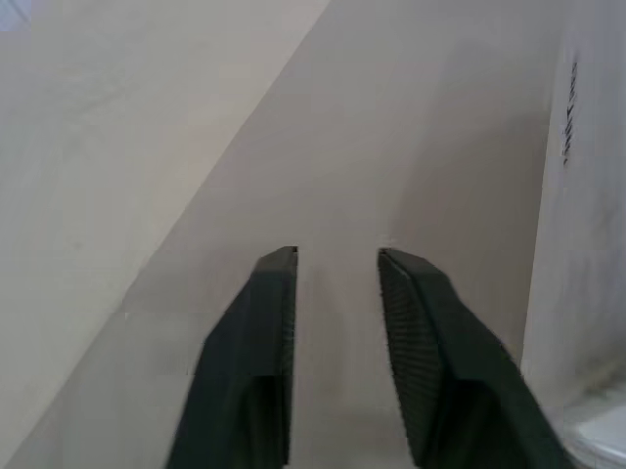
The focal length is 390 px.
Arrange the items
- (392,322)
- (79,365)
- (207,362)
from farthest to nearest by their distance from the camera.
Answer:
(79,365)
(392,322)
(207,362)

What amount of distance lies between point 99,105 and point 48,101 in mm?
65

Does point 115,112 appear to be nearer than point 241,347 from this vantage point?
No

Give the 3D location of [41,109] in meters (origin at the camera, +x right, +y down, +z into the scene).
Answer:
(-0.234, -0.109, 0.328)

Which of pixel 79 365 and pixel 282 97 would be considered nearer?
pixel 79 365

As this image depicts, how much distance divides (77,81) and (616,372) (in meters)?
0.411

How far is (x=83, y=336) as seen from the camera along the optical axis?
0.198 metres

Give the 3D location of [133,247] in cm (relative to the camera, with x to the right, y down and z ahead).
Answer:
(-10.4, 0.7, 22.3)

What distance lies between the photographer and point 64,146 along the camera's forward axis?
290 mm

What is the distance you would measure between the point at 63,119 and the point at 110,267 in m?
0.169

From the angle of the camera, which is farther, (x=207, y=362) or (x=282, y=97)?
(x=282, y=97)

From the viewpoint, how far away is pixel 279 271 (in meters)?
0.077

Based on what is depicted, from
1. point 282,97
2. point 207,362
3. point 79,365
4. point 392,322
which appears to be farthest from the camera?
point 282,97

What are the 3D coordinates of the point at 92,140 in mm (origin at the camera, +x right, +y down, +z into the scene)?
(-164, -72, 285)

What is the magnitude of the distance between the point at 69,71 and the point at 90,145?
0.125 meters

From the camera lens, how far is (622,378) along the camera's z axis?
0.064m

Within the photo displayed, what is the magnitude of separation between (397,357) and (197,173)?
19.6 centimetres

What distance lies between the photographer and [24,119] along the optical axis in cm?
32.6

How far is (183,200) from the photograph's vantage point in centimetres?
23.4

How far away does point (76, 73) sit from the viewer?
0.346 meters

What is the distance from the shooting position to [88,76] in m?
0.338

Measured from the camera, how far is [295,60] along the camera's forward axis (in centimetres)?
28.2
